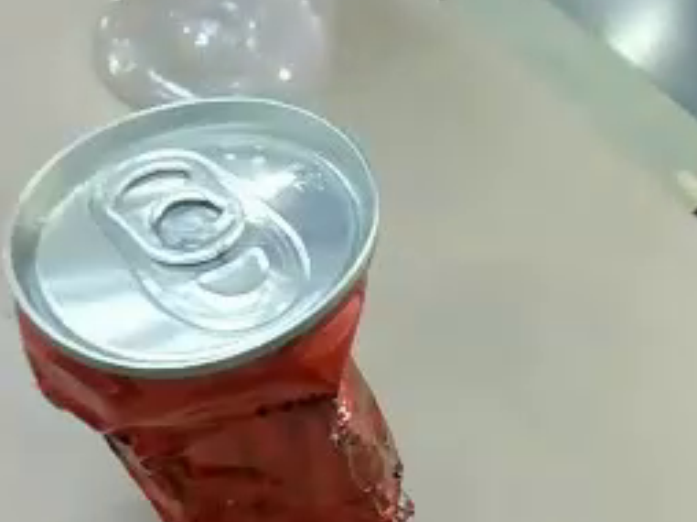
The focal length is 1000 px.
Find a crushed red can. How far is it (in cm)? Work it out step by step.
Pixel: (193, 245)
Edges: (53, 400), (355, 368)
Span in pixels = √((355 − 53)² + (400 − 368)²) = 304 px
Real span ≈ 4.1 cm
Depth = focal length × real span ÷ span in pixels = 1000 × 4.1 ÷ 304 = 13.5 cm
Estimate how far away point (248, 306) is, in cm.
12.3
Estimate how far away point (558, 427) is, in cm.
25.2
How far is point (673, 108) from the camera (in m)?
1.540
